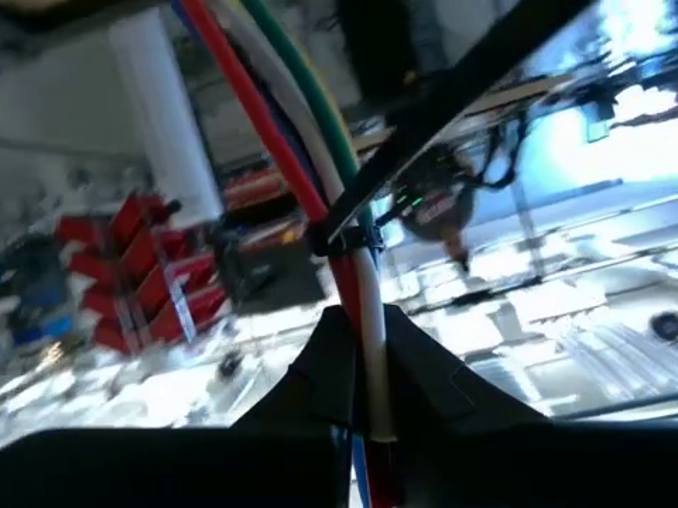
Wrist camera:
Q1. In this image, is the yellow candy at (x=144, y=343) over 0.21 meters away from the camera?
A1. not visible

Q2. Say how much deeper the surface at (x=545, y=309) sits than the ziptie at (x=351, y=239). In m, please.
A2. 3.69 meters

